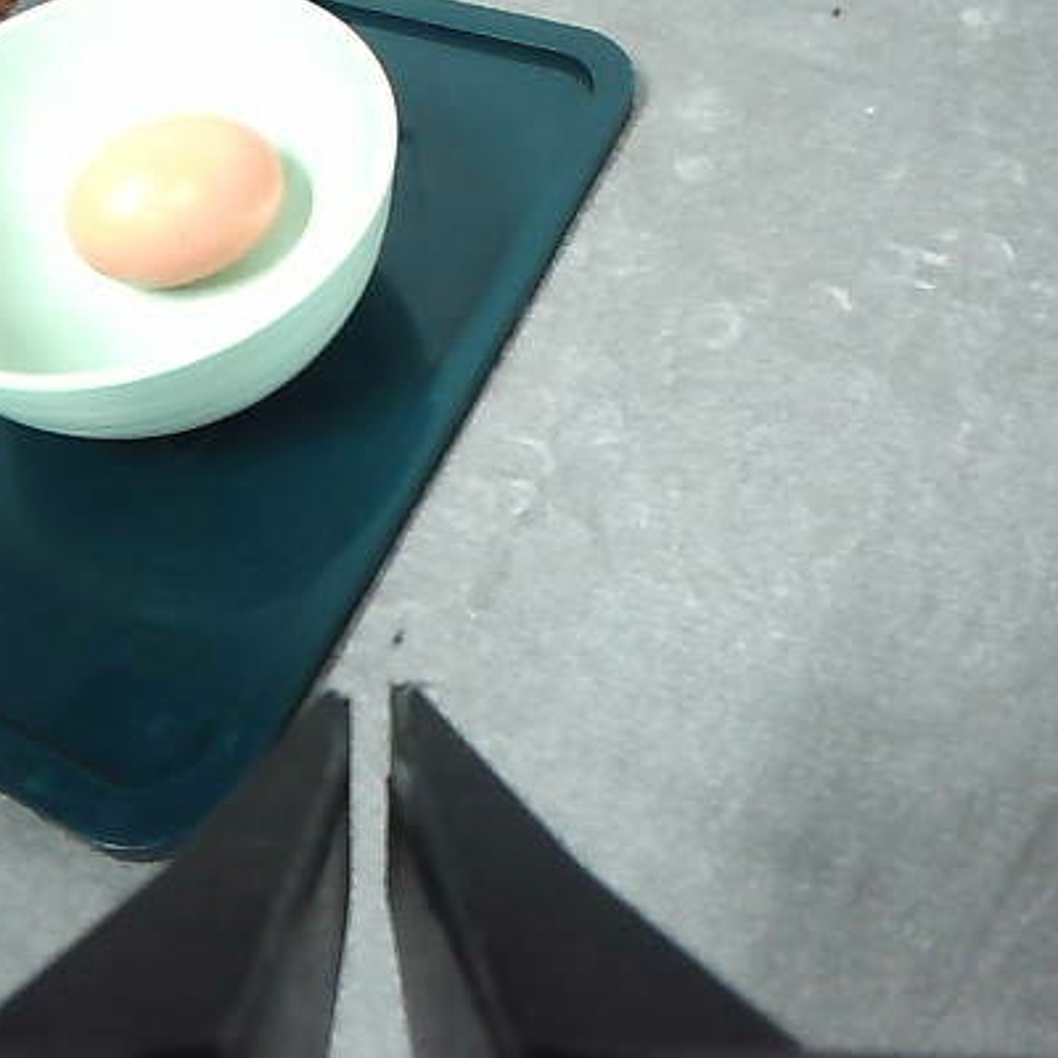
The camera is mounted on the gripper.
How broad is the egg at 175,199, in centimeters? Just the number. 5.9
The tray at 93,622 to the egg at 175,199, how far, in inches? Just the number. 4.2
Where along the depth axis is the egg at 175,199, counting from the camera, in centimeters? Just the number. 30.3
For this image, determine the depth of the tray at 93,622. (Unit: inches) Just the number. 11.2
